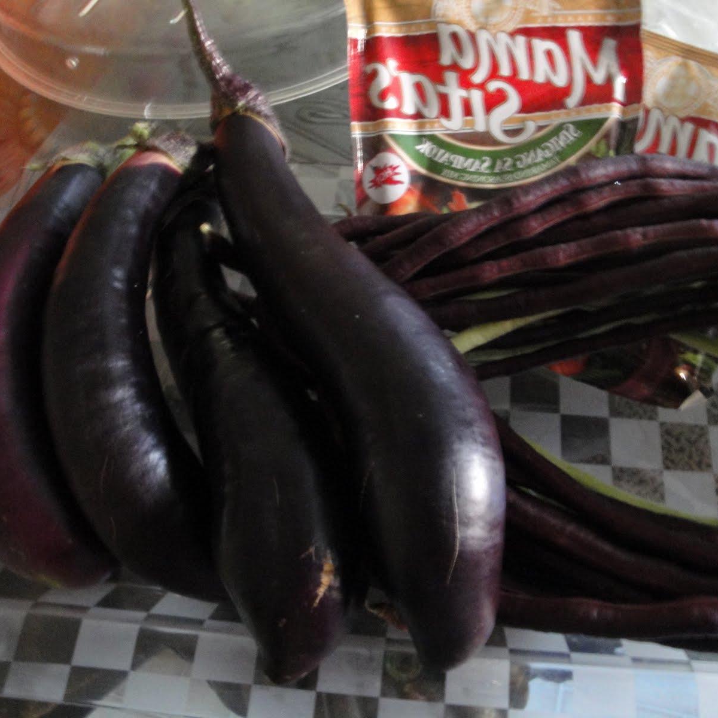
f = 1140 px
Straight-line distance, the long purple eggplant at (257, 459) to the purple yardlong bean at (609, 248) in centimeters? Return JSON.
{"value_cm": 17}
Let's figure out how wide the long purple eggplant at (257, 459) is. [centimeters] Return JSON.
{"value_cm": 4}
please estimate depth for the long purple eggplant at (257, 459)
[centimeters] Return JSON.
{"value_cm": 39}
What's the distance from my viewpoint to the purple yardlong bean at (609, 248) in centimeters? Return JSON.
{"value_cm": 46}
